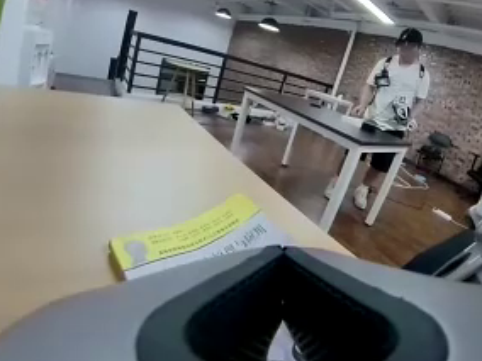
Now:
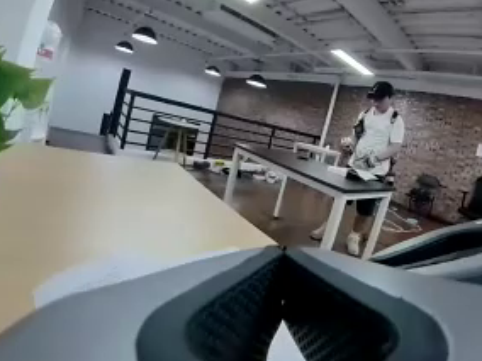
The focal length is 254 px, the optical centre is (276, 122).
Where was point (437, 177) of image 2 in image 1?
[449, 136]
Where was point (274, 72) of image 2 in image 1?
[288, 15]
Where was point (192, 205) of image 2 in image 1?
[190, 154]
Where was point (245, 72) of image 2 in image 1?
[257, 15]
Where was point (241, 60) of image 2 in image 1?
[254, 2]
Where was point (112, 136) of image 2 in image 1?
[119, 80]
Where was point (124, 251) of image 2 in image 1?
[93, 216]
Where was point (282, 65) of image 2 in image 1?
[297, 8]
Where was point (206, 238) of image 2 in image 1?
[202, 196]
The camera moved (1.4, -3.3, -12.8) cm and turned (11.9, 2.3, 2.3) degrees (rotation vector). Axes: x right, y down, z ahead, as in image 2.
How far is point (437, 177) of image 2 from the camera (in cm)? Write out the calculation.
Same point in image 1: (449, 136)
Lens distortion: too large to triangulate
Estimated depth ≈ 418.7 cm
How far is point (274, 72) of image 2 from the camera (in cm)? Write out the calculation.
Same point in image 1: (288, 15)
Lens distortion: too large to triangulate
Estimated depth ≈ 571.1 cm
